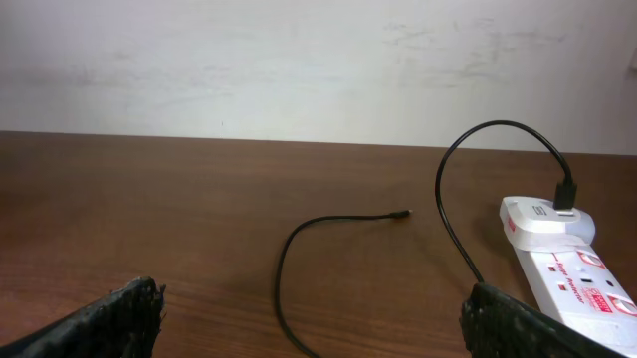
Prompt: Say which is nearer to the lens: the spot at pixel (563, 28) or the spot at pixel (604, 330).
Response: Looks like the spot at pixel (604, 330).

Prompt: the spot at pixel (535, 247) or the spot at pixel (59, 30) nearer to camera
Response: the spot at pixel (535, 247)

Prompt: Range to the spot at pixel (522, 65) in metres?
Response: Roughly 0.500 m from the viewpoint.

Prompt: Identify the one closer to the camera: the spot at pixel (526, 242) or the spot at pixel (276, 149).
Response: The spot at pixel (526, 242) is nearer the lens.

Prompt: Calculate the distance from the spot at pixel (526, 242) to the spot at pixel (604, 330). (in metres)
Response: The distance is about 0.087 m.

